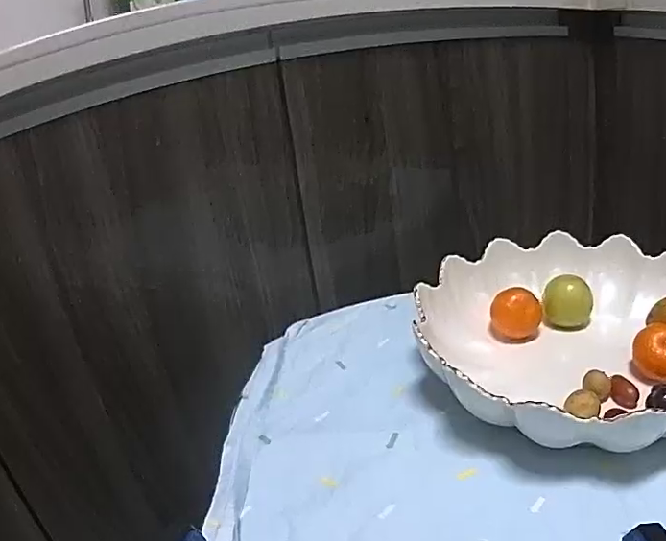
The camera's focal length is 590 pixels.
How far away does pixel <474, 346> sit from the point where this was shot (cm)? Answer: 48.2
How far away does pixel <620, 182> sit from the point where this was shot (cm)? Answer: 73.8
How far away does pixel <641, 232> sit from the point where this was shot (cm)? Answer: 72.6
How far away does pixel <362, 517> sit from the point where this was shot (cm)? Answer: 34.1
